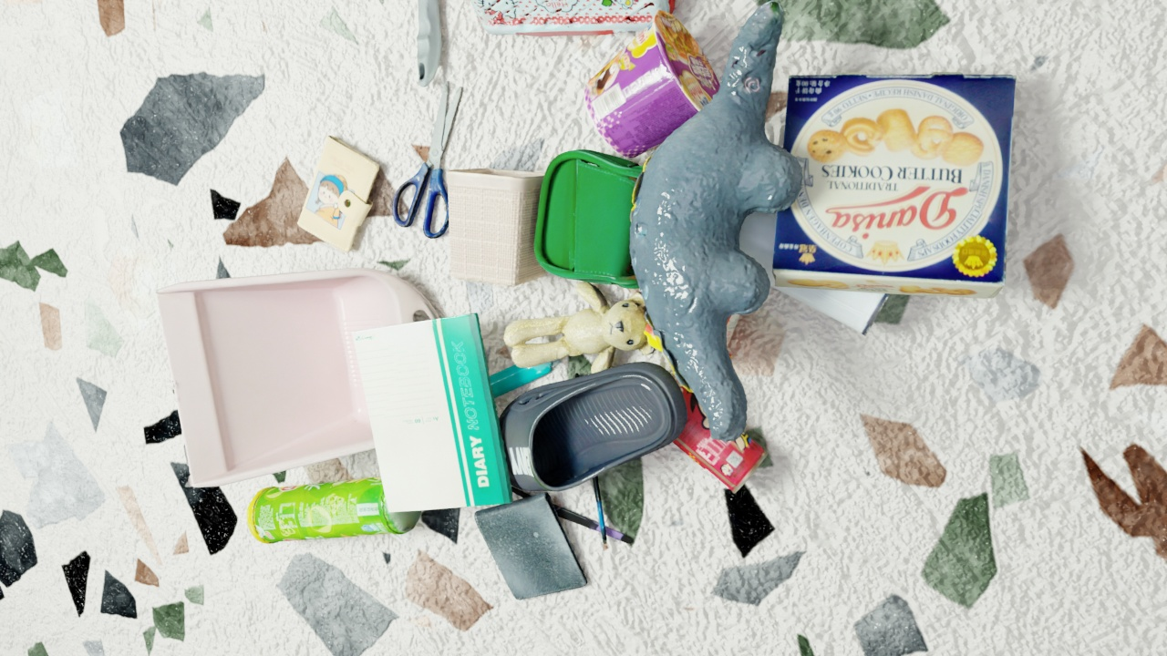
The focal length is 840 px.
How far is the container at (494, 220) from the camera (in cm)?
86.3
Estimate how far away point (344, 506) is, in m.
0.978
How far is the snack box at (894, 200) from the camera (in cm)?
70.2
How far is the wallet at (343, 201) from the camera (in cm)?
97.1
